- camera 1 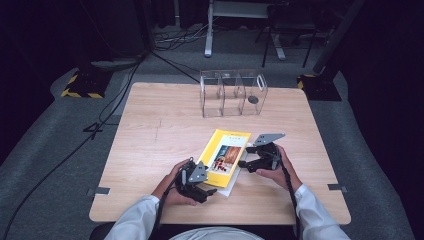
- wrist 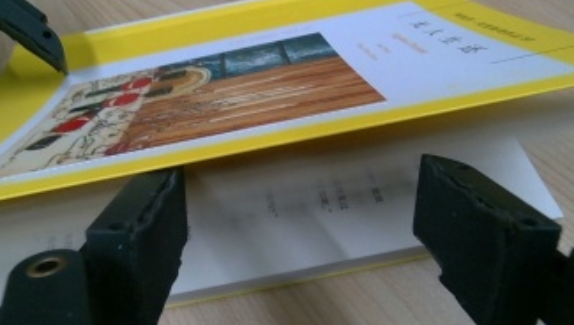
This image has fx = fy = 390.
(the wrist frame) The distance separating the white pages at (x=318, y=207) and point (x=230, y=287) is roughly 4.7cm.
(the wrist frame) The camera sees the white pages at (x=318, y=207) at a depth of 15.9cm.
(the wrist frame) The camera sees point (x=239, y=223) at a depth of 15.7cm.
